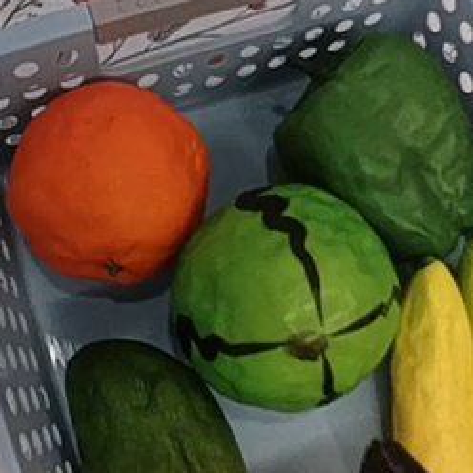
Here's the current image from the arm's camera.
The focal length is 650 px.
<question>If the green ball were stacked directly on top of the green pepper at (380, 134), which way would the green ball have to shift sideways in the image: right or left?</question>
<answer>right</answer>
<question>Zoomed in at the bottom of this image and scrolling up, which of the green pepper at (380, 134) or the green ball comes into view first?</question>
<answer>the green ball</answer>
<question>If you were aiming the camera, would you swing it left or right to put the green pepper at (380, 134) dead centre?</question>
<answer>right</answer>
<question>If a gripper meant to grasp the rightmost of the green ball or the orange at (109, 182) in the image slipped onto the other one, which did it end up grasping?</question>
<answer>the orange</answer>
